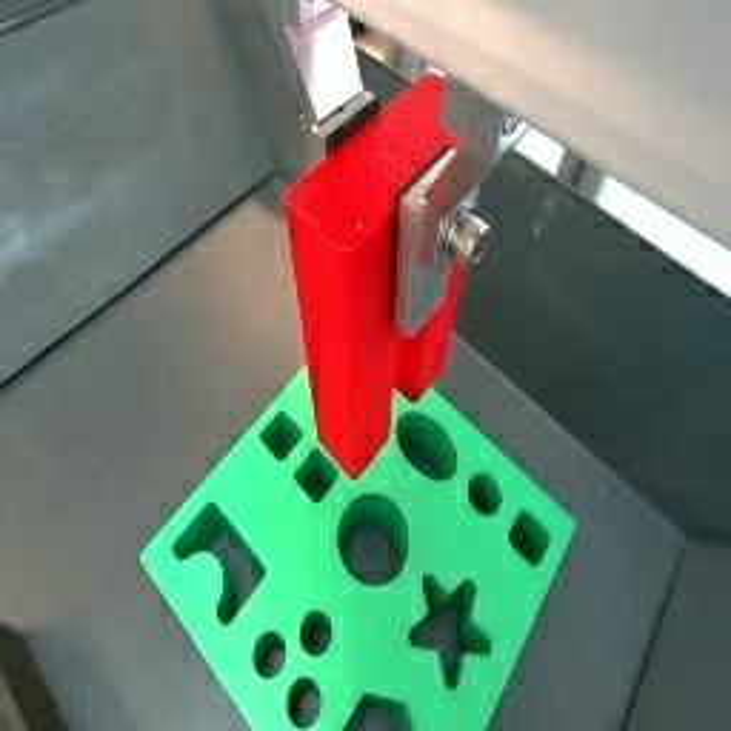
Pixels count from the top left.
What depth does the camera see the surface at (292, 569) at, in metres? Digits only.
0.316

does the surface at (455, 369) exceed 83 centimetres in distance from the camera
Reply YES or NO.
NO

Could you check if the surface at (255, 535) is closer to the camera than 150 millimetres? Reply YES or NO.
NO

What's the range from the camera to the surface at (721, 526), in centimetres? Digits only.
36.2

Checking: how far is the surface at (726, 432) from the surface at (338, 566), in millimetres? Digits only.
295

